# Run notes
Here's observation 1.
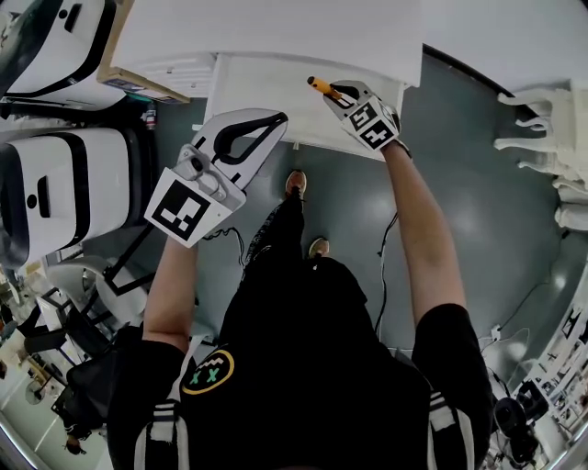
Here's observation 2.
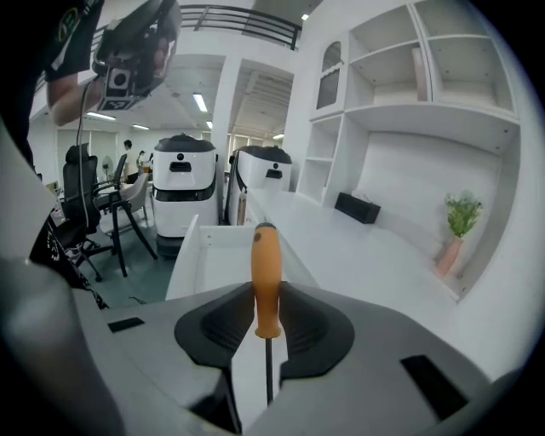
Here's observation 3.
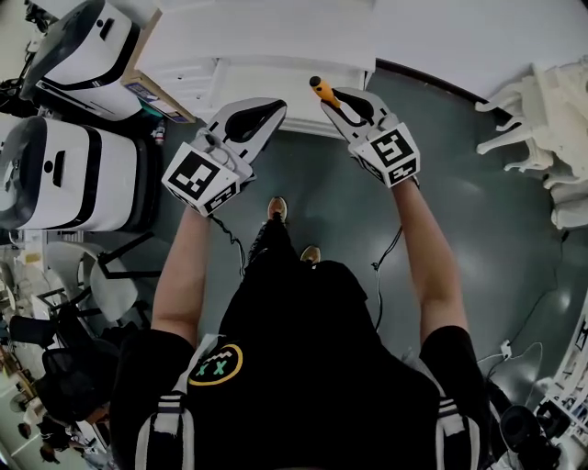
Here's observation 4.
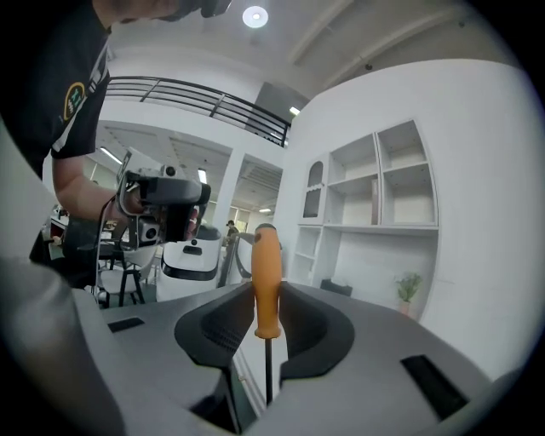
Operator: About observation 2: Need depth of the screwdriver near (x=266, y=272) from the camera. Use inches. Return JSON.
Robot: {"result_in": 4.2}
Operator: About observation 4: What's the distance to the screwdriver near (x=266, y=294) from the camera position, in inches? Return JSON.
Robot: {"result_in": 4.1}
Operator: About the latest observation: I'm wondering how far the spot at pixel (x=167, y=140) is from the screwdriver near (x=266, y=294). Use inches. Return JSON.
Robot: {"result_in": 119.8}
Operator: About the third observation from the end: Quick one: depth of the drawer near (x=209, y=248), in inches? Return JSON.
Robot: {"result_in": 16.2}
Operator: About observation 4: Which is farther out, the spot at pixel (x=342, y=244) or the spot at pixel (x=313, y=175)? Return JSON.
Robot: {"result": "spot at pixel (x=313, y=175)"}
